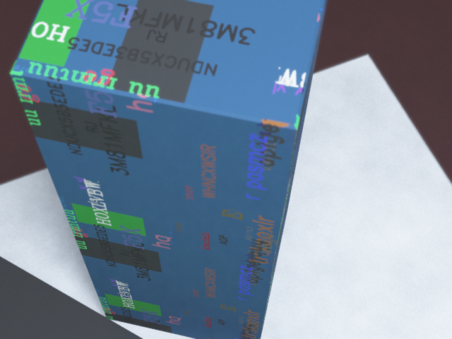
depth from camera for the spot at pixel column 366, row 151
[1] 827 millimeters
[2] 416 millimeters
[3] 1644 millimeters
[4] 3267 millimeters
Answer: 2
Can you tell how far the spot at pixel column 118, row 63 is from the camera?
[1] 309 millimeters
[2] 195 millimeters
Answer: 2
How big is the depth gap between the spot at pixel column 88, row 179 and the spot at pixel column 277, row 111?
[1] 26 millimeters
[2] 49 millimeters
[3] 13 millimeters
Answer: 2
